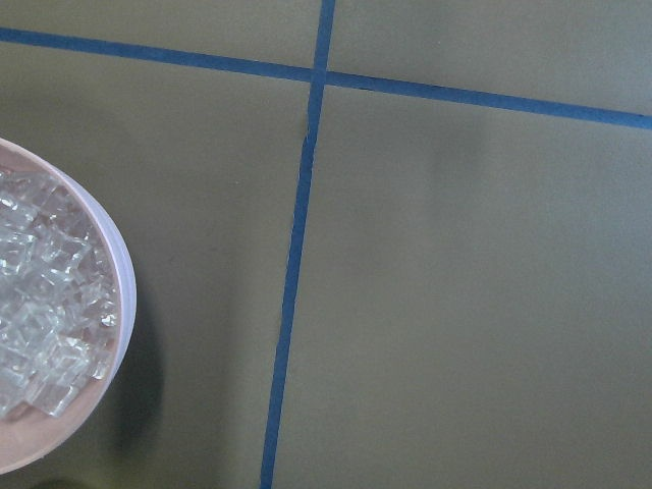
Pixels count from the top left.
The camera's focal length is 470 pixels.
What's the camera depth reading for the spot at pixel column 547, row 416? Answer in millimeters.
Answer: 371mm.
What's the camera depth reading for the spot at pixel column 13, row 312? Answer in millimeters.
Answer: 298mm.
What's the camera depth reading for the spot at pixel column 546, row 372? Answer in millimeters.
Answer: 369mm.
What's the camera depth reading for the spot at pixel column 491, row 243? Answer in millimeters.
Answer: 363mm.
What's the camera depth reading for the spot at pixel column 86, row 321? Answer in millimeters.
Answer: 307mm.
What's the camera depth reading for the spot at pixel column 256, row 83? Answer in millimeters.
Answer: 353mm.
